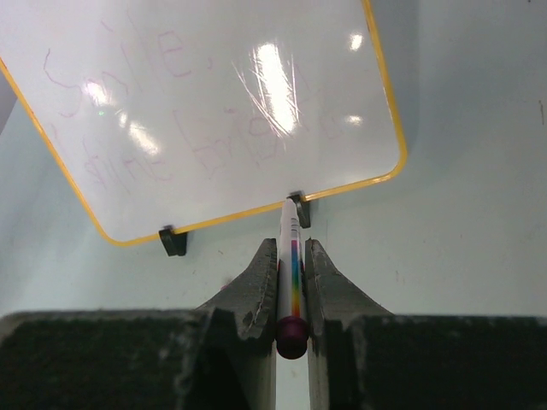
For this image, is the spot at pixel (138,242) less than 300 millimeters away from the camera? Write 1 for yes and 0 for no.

0

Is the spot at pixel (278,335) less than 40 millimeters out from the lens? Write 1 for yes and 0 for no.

0

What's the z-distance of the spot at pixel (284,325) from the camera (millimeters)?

94 millimeters

